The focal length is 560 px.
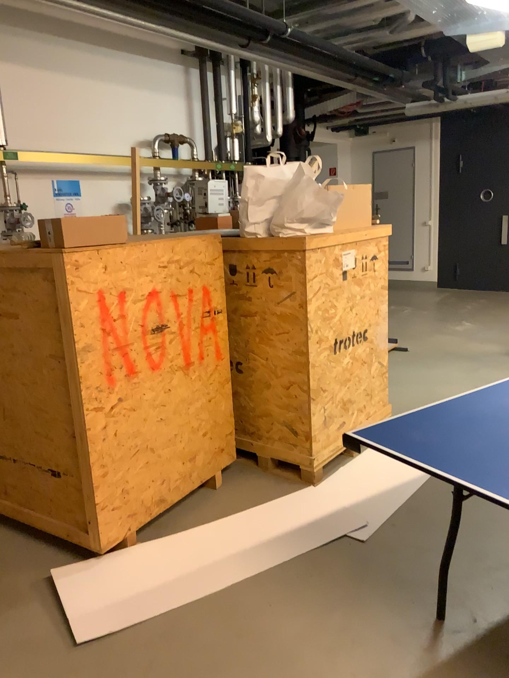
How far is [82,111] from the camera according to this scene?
4211mm

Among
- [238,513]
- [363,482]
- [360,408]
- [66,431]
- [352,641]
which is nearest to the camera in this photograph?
[352,641]

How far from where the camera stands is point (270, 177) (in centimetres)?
295

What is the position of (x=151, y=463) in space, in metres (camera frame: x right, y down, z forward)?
(-0.49, 0.63, 2.70)

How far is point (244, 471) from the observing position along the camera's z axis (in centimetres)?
337

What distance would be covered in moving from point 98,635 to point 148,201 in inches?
130

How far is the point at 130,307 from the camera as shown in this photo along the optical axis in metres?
2.50

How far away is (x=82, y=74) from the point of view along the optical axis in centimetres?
418

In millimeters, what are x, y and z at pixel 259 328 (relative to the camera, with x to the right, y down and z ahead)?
(36, -18, 3176)

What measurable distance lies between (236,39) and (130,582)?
4.01 metres

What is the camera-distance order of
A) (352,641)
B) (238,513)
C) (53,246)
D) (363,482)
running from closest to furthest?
(352,641) < (53,246) < (238,513) < (363,482)

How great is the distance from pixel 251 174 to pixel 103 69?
211 cm

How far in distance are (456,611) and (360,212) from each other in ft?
6.67

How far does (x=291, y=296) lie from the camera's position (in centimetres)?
299

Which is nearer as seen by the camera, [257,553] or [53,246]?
[53,246]

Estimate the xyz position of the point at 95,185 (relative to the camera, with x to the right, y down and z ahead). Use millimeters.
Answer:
(-1212, -1122, 4324)

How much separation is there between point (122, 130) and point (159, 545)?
331cm

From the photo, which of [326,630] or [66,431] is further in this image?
[66,431]

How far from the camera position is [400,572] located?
2.37m

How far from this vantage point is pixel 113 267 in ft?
7.85

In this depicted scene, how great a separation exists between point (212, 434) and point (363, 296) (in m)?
1.23

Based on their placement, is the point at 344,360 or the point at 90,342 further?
the point at 344,360

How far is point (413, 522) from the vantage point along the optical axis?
2717 millimetres
